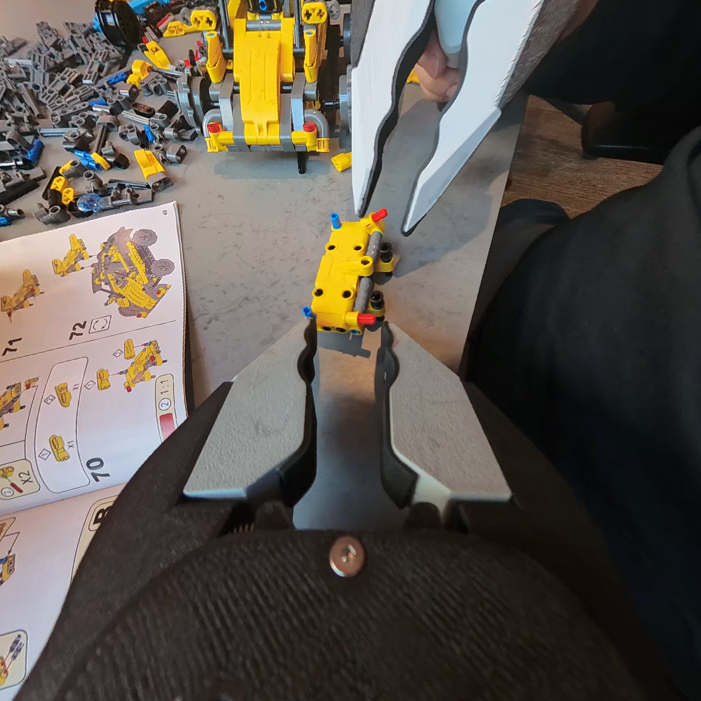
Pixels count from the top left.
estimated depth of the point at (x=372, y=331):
17.4 cm.
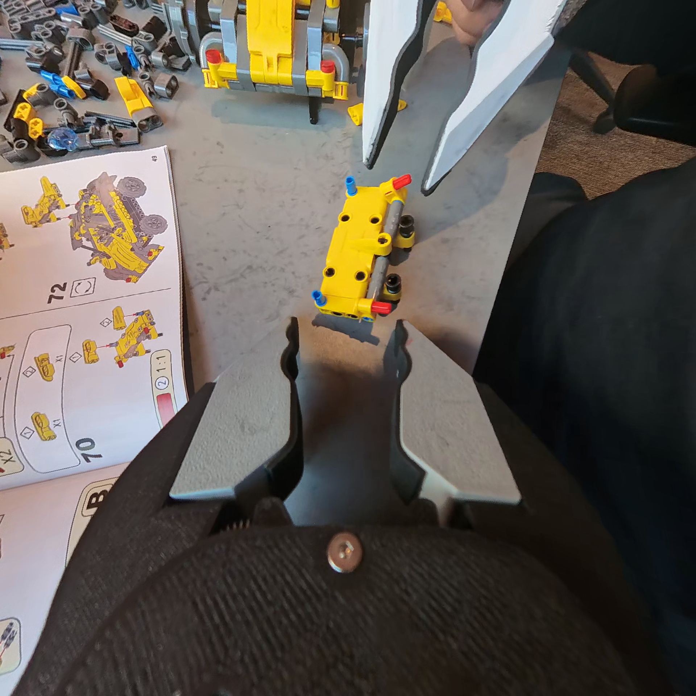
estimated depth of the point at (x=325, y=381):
15.0 cm.
